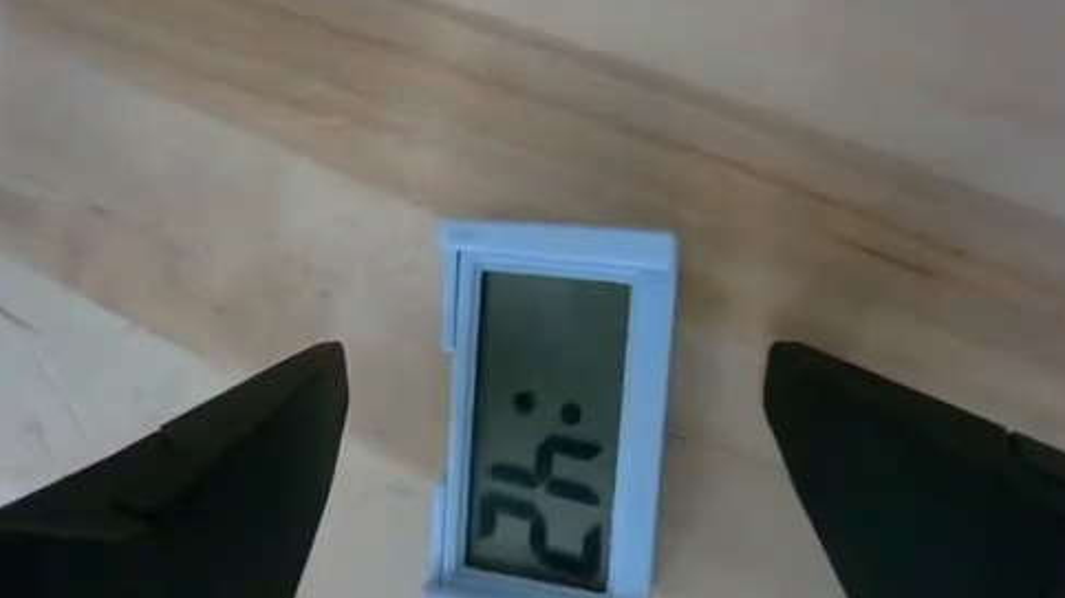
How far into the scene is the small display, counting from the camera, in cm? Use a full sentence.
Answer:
The camera is separated from the small display by 10.2 cm.
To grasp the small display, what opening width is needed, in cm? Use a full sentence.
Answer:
The real width of the small display is roughly 2.1 cm.
